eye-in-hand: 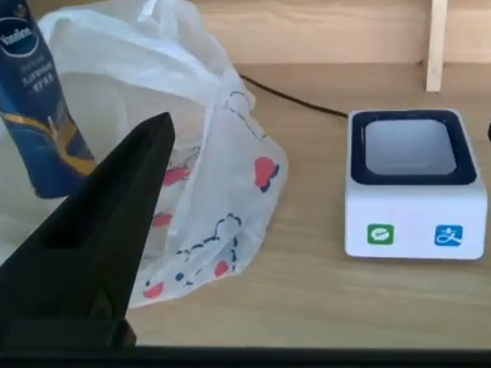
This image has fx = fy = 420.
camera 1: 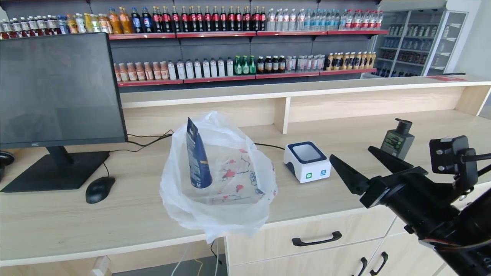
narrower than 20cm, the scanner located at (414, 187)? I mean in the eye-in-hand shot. yes
